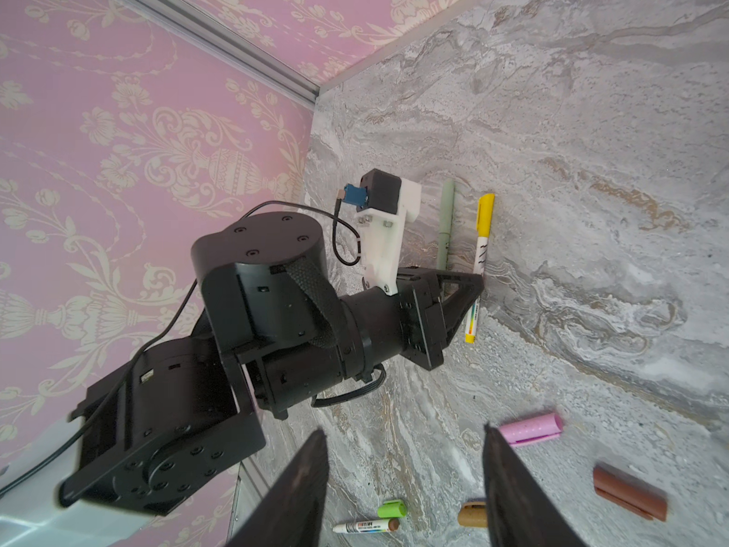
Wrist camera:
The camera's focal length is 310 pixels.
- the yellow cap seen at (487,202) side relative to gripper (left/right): right
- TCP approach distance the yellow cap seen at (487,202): 24.6 cm
